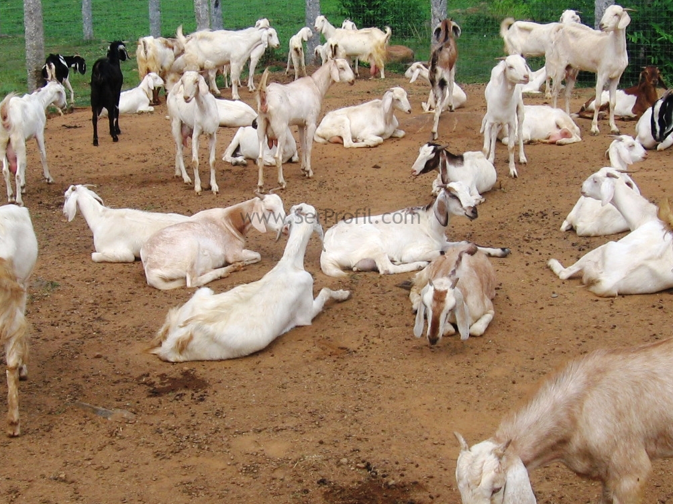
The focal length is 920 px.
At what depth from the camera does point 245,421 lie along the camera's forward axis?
5343 mm

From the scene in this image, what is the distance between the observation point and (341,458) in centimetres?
488

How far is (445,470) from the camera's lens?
4742 mm

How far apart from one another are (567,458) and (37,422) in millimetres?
3114

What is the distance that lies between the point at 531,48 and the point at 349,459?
11324 millimetres

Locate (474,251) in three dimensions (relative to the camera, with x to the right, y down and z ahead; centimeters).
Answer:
(104, 0, 693)

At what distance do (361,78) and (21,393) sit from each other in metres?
12.6

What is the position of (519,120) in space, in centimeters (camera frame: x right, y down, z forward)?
(213, -154, 1068)

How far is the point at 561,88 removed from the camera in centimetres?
1367

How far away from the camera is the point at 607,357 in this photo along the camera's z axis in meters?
3.89

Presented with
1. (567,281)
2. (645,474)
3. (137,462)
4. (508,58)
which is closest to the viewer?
(645,474)

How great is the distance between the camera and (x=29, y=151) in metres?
12.5

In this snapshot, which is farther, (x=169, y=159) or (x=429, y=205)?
(x=169, y=159)

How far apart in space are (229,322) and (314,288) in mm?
1419

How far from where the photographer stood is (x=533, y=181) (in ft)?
33.9

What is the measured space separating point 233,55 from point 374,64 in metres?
2.83

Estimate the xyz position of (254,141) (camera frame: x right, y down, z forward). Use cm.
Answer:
(-103, -140, 1156)

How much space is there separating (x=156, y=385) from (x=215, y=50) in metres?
10.8

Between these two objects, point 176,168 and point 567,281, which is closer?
point 567,281

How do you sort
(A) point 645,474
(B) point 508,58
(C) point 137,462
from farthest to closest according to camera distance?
(B) point 508,58, (C) point 137,462, (A) point 645,474

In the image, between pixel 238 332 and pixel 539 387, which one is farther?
pixel 238 332

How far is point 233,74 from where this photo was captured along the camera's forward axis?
15631 millimetres

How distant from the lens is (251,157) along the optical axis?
38.6 ft
